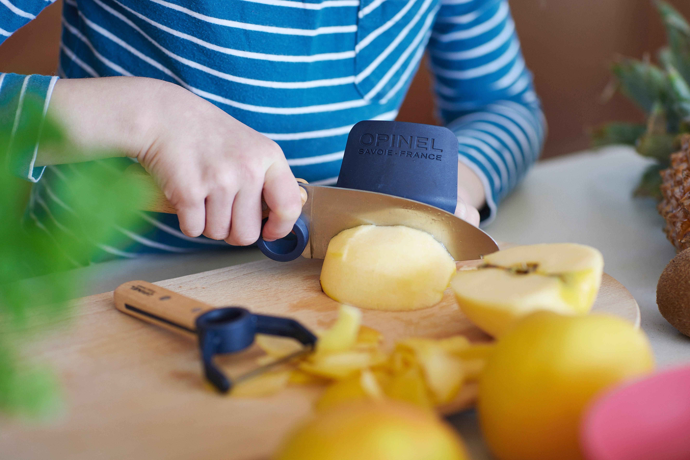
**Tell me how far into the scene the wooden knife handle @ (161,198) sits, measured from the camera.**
0.404 m

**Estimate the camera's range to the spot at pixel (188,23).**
0.447 m

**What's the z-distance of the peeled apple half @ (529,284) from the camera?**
0.341 m

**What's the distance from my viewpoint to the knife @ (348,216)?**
0.414 m

